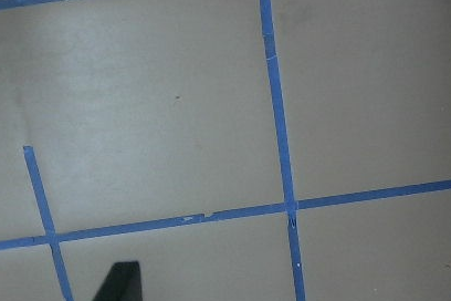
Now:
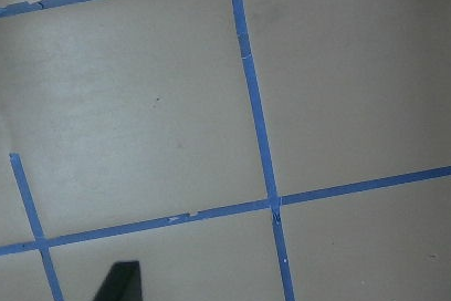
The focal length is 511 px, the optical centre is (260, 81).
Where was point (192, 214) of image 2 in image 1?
[207, 214]
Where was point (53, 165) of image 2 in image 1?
[68, 159]
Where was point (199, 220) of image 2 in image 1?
[214, 221]
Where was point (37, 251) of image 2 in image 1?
[47, 246]
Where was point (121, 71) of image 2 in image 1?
[141, 67]
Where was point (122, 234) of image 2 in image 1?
[134, 231]
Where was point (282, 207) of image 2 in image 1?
[298, 211]
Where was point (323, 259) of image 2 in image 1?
[337, 265]
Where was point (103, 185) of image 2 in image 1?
[118, 182]
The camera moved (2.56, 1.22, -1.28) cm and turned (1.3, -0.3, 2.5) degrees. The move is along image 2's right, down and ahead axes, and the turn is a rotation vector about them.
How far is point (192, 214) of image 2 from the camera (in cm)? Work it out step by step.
Same point in image 1: (207, 214)
Lens distortion: small
Corrected for the turn = (207, 214) rotated by (-1.3, 0.3, -2.5) degrees = (216, 229)
Parallax in x = 216 - 192 = 24 px
Pixels from centre = 216 - 260 = -44 px
Depth = (focal length * move right - pixels from centre * move ahead) / parallax = (511 * 2.56 - (-44) * (-1.28)) / 24 = (1308.16 - 56.32) / 24 = 1251.84 / 24 = 52.2 cm
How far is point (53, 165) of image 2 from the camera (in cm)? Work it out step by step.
Same point in image 1: (68, 159)
Lens distortion: small
Corrected for the turn = (68, 159) rotated by (-1.3, 0.3, -2.5) degrees = (74, 179)
Parallax in x = 74 - 53 = 21 px
Pixels from centre = 74 - 260 = -186 px
Depth = (focal length * move right - pixels from centre * move ahead) / parallax = (511 * 2.56 - (-186) * (-1.28)) / 21 = (1308.16 - 238.08) / 21 = 1070.08 / 21 = 51.0 cm
